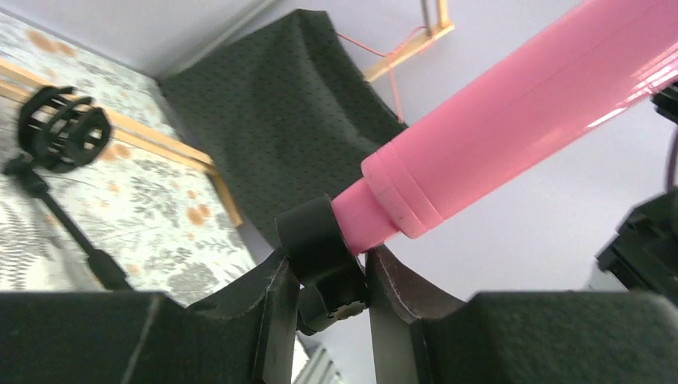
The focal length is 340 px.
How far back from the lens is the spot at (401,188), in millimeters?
107 mm

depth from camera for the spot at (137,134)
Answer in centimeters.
59.3 cm

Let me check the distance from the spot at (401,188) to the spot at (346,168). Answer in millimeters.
602 mm

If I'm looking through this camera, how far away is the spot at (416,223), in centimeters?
10.9 cm

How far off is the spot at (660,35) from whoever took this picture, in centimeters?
8.8 cm

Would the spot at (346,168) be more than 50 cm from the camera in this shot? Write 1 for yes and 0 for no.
1

